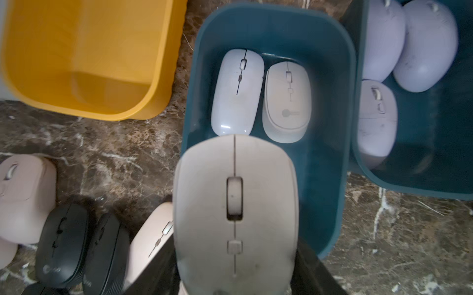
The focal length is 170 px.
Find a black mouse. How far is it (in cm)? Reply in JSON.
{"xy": [107, 253], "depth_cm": 19.2}
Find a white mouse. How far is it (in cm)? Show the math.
Location: (239, 86)
Edges: (215, 89), (259, 97)
Span in pixels = √((259 − 215)² + (97 − 89)²) = 45 px
True span ≈ 5.6 cm
Distance = focal length × true span / span in pixels = 170 × 5.6 / 45 = 21.2 cm
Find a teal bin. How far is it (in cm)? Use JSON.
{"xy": [301, 36], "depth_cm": 19.2}
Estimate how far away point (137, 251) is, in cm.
20.7
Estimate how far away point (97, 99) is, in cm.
22.4
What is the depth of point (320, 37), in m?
0.184
